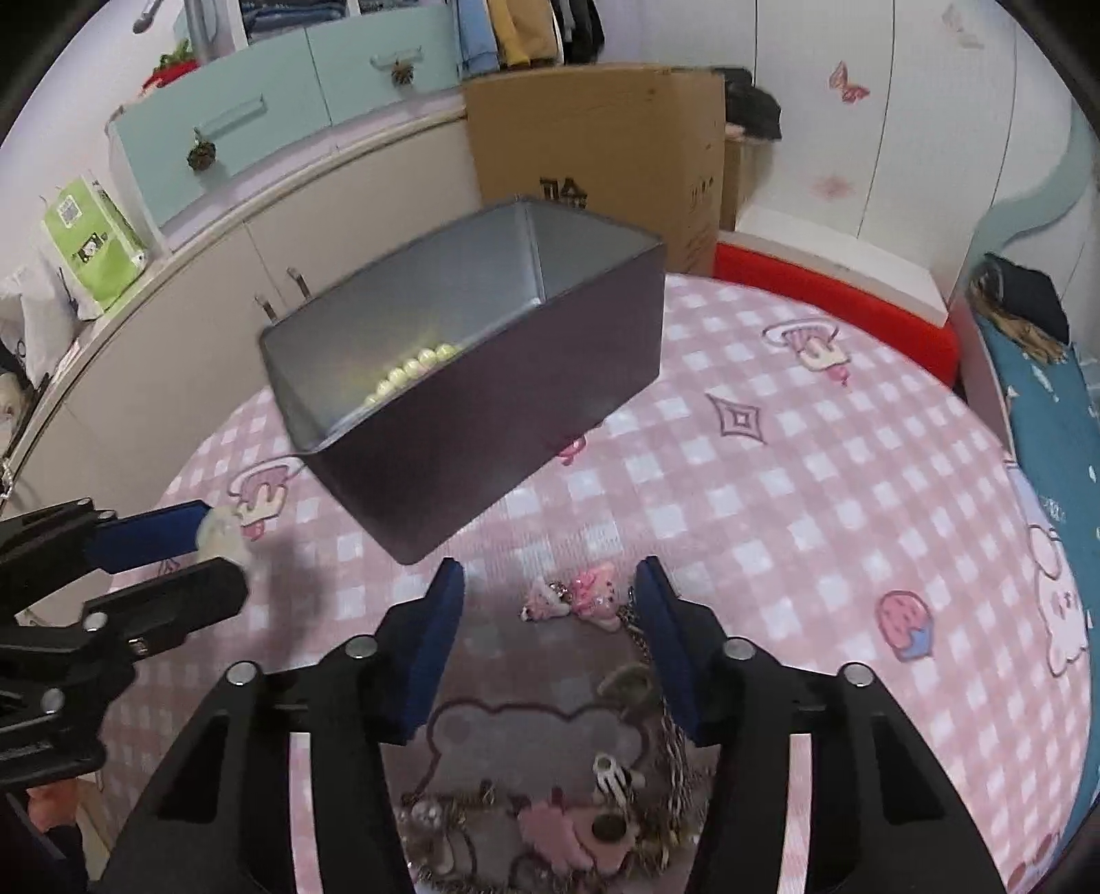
### If you need the shorter item, which of the pink charm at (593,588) or the grey box at (437,467) should you not choose?
The grey box

### Which word should go in the gap of 'in real life, the pink charm is ___ than the grey box at (437,467)', bigger or smaller?
Smaller

